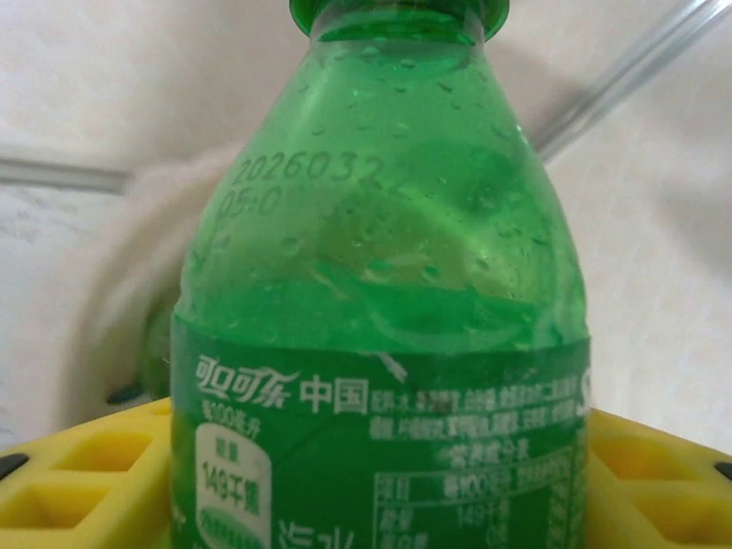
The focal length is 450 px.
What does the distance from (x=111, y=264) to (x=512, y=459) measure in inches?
6.09

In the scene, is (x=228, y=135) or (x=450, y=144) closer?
(x=450, y=144)

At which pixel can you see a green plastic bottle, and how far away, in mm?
(383, 332), 54 mm

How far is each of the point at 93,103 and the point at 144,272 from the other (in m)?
0.343

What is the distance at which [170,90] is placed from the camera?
43.7cm

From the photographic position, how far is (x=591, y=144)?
61.9cm

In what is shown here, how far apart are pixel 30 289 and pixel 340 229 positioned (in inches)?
18.27

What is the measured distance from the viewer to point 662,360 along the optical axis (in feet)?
1.770

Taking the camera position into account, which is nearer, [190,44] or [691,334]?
[190,44]

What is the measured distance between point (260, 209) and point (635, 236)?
62.1cm

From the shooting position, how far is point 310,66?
0.076 m

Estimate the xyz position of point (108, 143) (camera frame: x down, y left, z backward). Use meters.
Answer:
(-0.139, 0.276, -0.478)

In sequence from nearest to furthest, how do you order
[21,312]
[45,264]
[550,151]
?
[21,312], [45,264], [550,151]

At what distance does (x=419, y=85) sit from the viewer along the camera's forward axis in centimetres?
6.9

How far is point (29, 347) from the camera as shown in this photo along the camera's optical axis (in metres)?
0.388

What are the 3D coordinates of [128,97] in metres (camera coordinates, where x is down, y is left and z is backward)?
(-0.170, 0.230, -0.433)

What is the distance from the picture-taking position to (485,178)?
64 mm

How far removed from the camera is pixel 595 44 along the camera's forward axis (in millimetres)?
521
